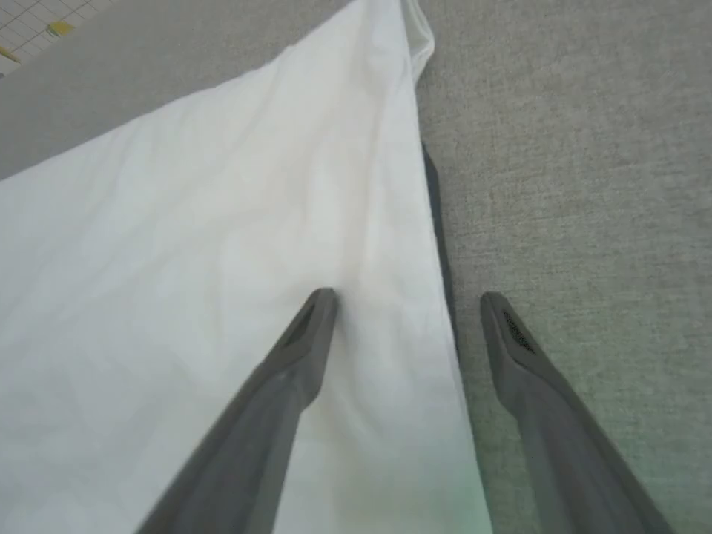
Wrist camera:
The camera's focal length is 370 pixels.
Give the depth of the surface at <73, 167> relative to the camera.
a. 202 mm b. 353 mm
a

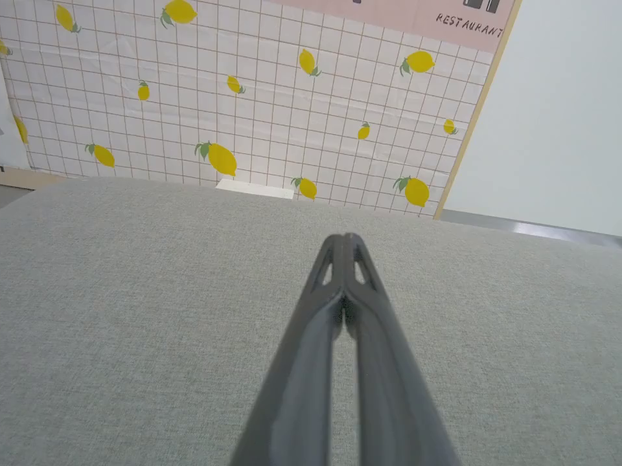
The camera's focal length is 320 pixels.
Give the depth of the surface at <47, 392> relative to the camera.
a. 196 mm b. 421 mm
a

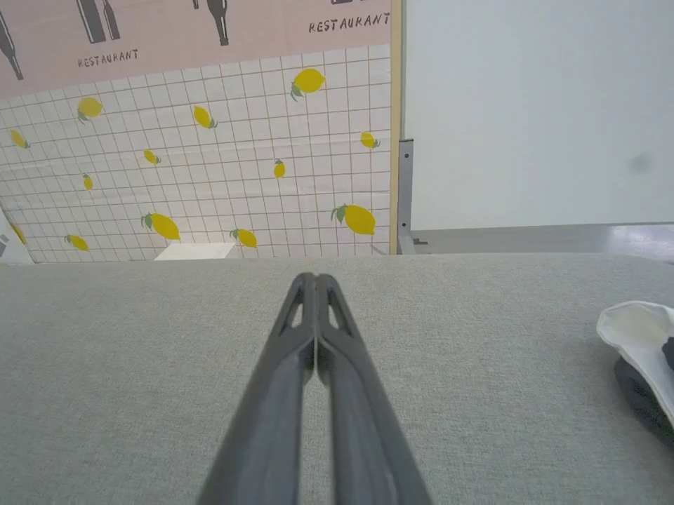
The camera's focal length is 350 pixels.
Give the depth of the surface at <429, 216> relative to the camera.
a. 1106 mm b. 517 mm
a

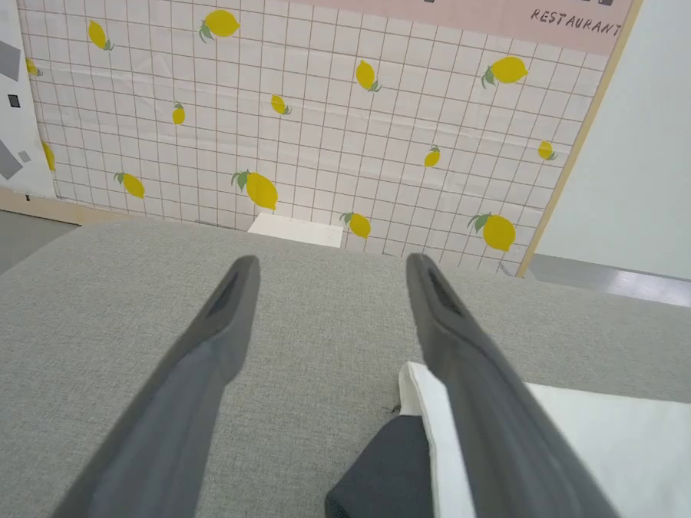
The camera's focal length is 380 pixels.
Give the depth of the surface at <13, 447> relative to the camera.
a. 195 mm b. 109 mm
a

